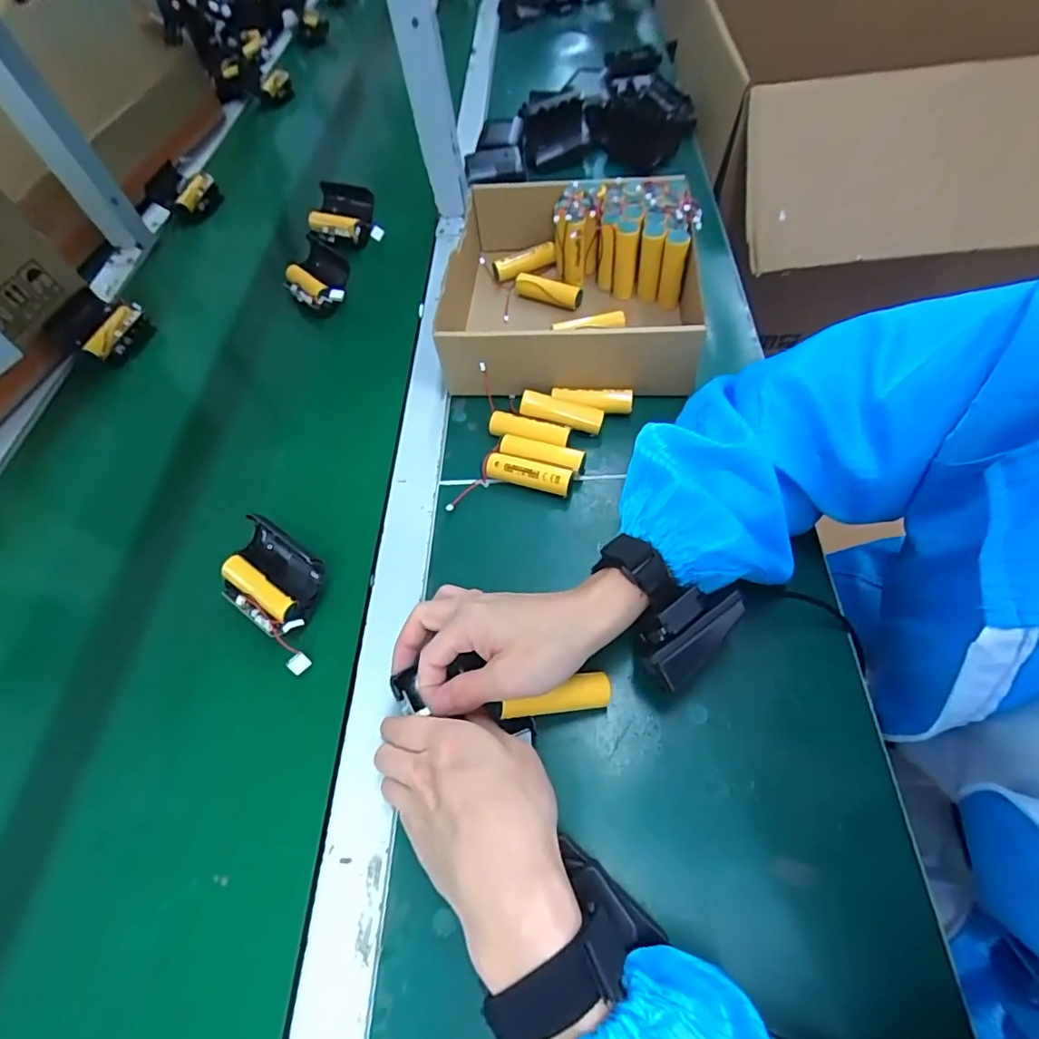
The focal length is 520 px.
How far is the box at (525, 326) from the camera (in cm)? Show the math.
Edge pixels: (434, 314), (705, 312)
Actual span ~ 26.2 cm
Span in the image = sqrt((705 - 434)**2 + (314 - 312)**2) = 271 px
Distance = focal length * actual span / span in the image = 520 * 26.2 / 271 = 50.3 cm
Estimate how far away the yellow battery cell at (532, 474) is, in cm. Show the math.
Edge pixels: (483, 463), (569, 485)
Actual span ~ 7.4 cm
Span in the image = sqrt((569 - 483)**2 + (485 - 463)**2) = 89 px
Distance = focal length * actual span / span in the image = 520 * 7.4 / 89 = 43.2 cm
